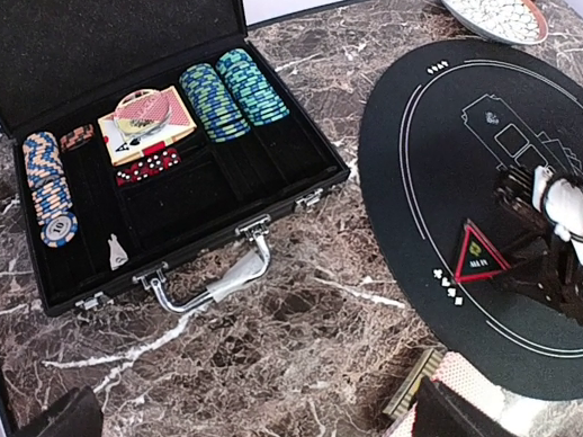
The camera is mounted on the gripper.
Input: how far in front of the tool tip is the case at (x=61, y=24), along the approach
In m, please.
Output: 0.30 meters
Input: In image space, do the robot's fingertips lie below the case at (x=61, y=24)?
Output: yes
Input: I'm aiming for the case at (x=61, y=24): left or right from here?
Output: left
